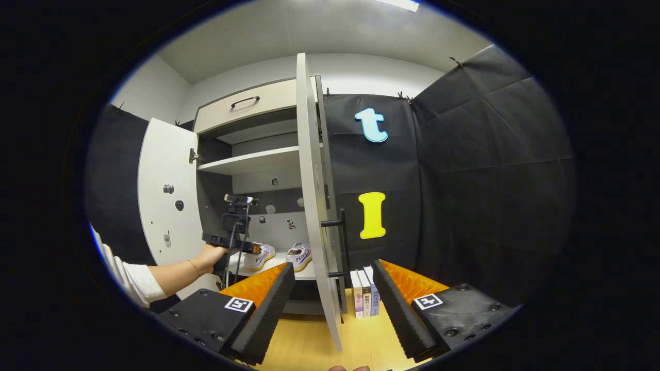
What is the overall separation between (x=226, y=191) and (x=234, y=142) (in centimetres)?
28.6

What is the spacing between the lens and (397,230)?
998mm

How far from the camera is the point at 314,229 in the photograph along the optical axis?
199 millimetres

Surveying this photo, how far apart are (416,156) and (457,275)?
91.5 cm

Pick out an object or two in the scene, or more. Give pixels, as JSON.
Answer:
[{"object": "wooden worktop", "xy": [309, 345]}]

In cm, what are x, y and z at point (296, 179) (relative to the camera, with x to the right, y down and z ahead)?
(-16.3, -5.6, 76.4)

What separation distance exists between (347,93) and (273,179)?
0.89 meters

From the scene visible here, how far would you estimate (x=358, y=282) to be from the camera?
579 millimetres

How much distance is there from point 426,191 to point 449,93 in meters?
0.72

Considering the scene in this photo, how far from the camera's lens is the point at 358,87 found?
3.382 ft

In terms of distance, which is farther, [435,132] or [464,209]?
[435,132]

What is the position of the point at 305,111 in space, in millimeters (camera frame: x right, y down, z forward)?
(-35, -125, 205)

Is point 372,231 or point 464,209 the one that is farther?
point 372,231

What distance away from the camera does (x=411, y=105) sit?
1005mm

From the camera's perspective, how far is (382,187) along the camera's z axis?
39.27 inches

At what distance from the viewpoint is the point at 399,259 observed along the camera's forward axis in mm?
997

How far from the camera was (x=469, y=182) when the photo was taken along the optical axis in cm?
59.5

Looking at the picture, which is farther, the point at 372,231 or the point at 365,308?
the point at 372,231
